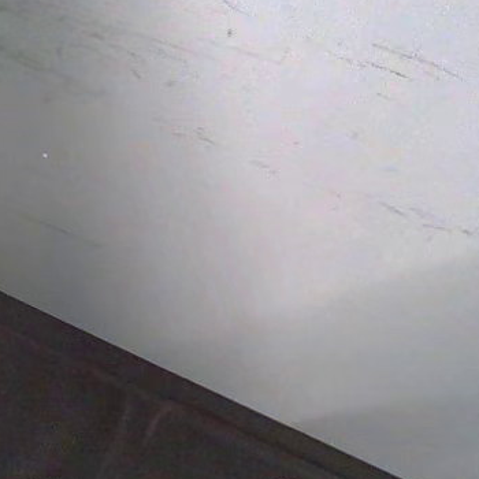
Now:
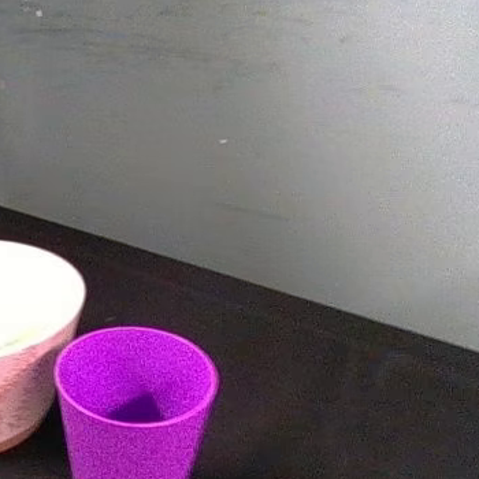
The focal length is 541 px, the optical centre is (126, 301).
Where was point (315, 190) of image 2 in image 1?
[127, 222]
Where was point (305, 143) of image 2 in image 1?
[124, 173]
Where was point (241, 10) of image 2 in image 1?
[78, 27]
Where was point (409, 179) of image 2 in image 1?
[211, 227]
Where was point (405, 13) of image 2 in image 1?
[225, 73]
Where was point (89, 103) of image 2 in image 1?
out of view
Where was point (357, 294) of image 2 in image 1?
[155, 328]
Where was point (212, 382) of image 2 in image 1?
out of view
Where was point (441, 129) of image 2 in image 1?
[242, 186]
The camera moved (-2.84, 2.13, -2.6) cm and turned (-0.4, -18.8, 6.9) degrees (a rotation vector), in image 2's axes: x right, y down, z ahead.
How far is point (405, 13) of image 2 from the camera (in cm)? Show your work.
Same point in image 1: (225, 73)
Lens distortion: too large to triangulate
Depth by eye ≈ 57.6 cm
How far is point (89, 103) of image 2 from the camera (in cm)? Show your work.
Same point in image 1: out of view, so can't triangulate
Depth by eye ≈ 83.8 cm
